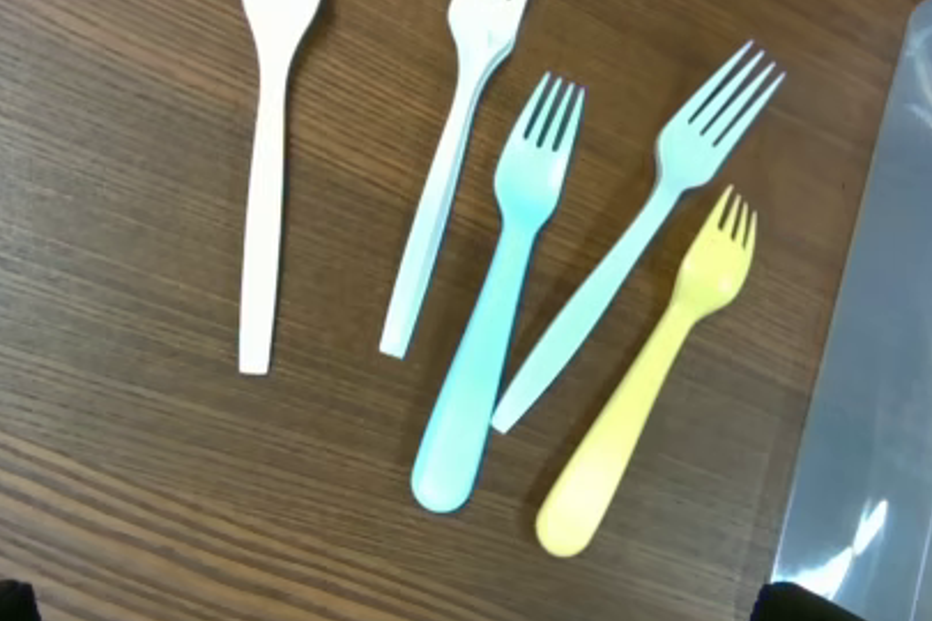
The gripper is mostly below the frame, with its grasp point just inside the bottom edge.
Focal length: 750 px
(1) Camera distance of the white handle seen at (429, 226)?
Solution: 0.262 meters.
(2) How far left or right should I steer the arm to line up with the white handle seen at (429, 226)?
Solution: Right by 0.010 meters.
